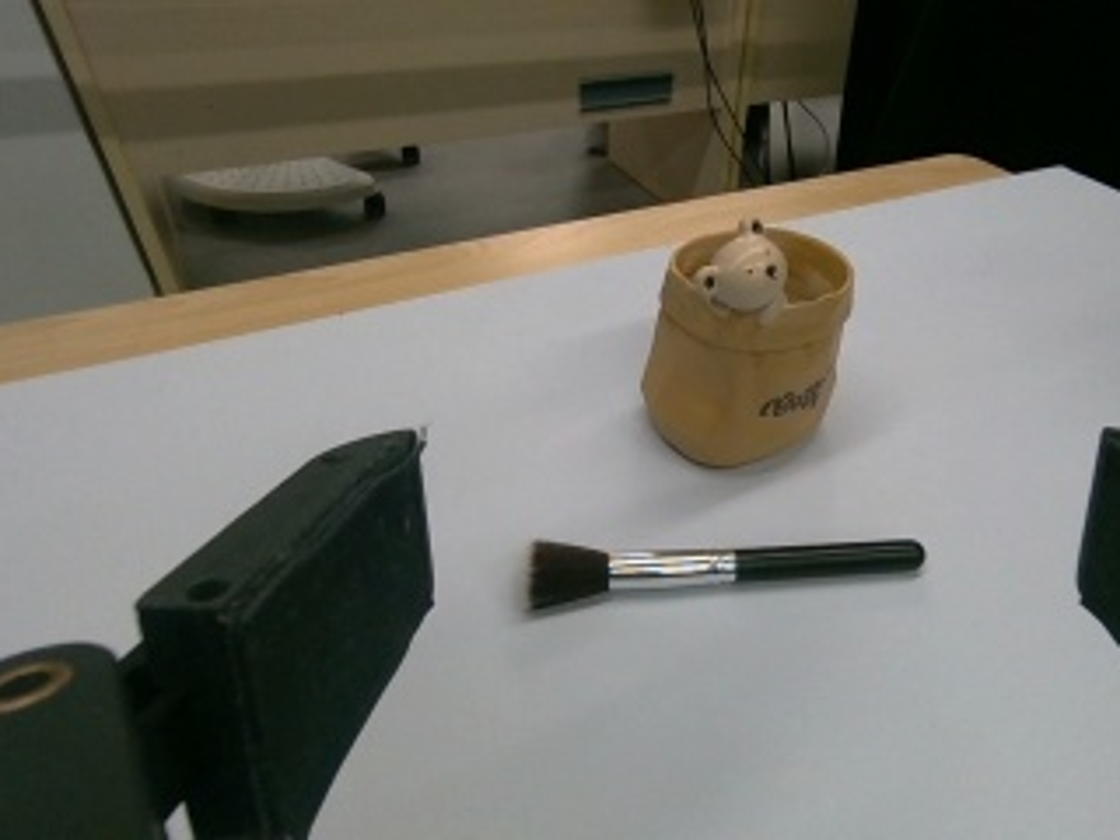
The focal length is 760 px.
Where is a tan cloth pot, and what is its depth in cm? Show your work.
Pixel: (740, 376)
Endpoints: (657, 329), (835, 365)
Size in pixels = √((835 − 657)² + (365 − 329)²) = 182 px
Actual size ≈ 7.5 cm
Distance from the camera = focal length × actual size ÷ size in pixels = 760 × 7.5 ÷ 182 = 31.3 cm
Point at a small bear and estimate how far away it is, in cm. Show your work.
Pixel: (743, 278)
Endpoints: (719, 313), (778, 248)
Size in pixels = √((778 − 719)² + (313 − 248)²) = 88 px
Actual size ≈ 3.1 cm
Distance from the camera = focal length × actual size ÷ size in pixels = 760 × 3.1 ÷ 88 = 26.8 cm
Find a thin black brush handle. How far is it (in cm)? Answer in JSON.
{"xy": [890, 554], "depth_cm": 28.1}
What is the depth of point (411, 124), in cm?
137.5
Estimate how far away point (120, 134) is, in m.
1.152
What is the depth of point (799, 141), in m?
1.996
